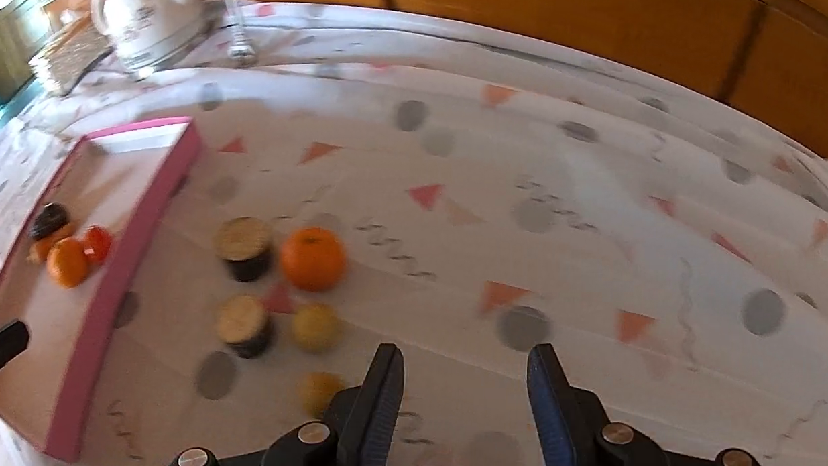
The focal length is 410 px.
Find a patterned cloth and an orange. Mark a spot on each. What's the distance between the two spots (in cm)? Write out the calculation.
Patterned cloth: pixel (706, 274), depth ~ 23.8 cm
Orange: pixel (311, 256), depth ~ 22.6 cm
Gap in the image plane ~ 24.8 cm
Depth gap = 23.8 - 22.6 = 1.2 cm
Distance = sqrt(gap in the image plane**2 + depth gap**2) = sqrt(24.8**2 + 1.2**2) = 24.8 cm
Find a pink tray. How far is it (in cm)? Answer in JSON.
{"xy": [117, 180], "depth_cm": 29.0}
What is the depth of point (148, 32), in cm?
37.4
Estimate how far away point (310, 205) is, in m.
0.29
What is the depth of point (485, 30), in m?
0.39
